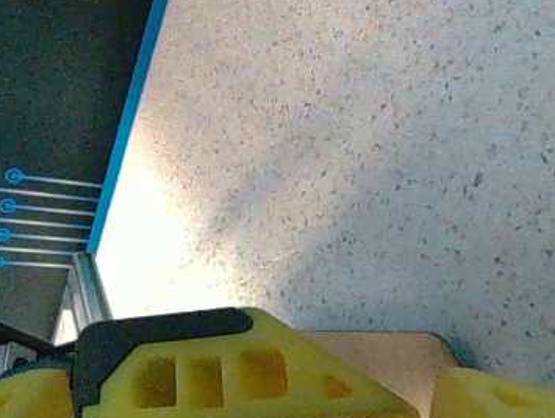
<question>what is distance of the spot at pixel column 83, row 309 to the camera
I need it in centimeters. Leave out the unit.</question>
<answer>65</answer>
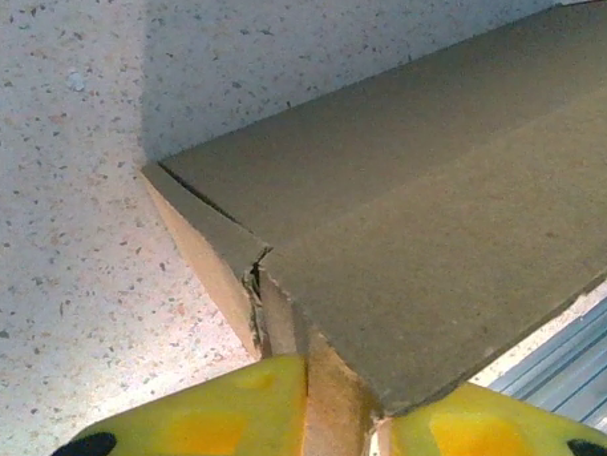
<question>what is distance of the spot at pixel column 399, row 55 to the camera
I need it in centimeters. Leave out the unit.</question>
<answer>29</answer>
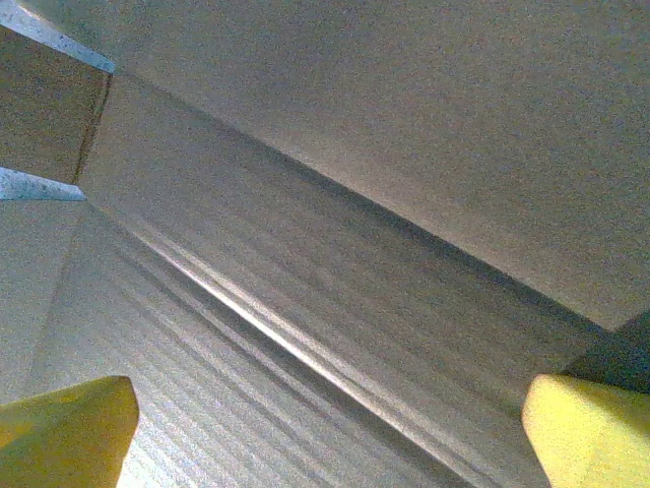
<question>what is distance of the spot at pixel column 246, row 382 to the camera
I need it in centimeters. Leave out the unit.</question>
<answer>13</answer>
